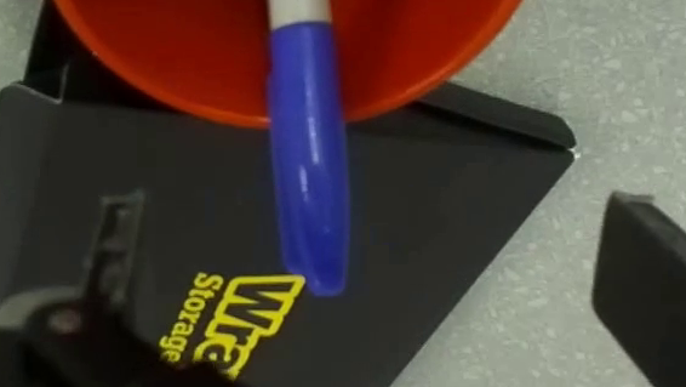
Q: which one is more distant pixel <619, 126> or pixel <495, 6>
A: Pixel <619, 126>
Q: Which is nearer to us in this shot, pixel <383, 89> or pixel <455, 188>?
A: Pixel <383, 89>
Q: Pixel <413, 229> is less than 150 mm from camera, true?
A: No
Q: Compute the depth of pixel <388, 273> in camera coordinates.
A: 301 mm
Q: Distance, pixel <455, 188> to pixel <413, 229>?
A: 20 mm
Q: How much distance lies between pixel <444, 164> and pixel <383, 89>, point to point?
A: 94 mm
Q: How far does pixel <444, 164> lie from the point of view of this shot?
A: 271 mm
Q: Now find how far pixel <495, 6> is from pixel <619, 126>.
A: 150 mm
